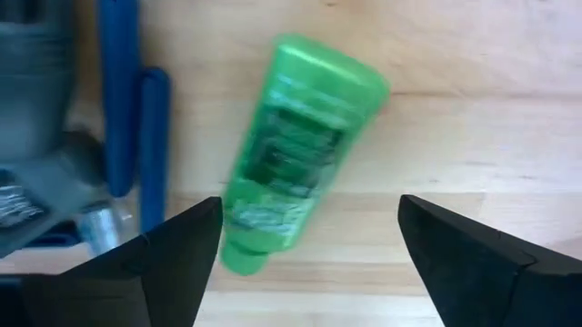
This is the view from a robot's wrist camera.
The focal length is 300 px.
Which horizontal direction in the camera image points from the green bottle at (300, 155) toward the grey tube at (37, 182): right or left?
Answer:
left
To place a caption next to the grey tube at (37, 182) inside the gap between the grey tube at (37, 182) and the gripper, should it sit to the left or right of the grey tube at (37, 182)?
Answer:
right
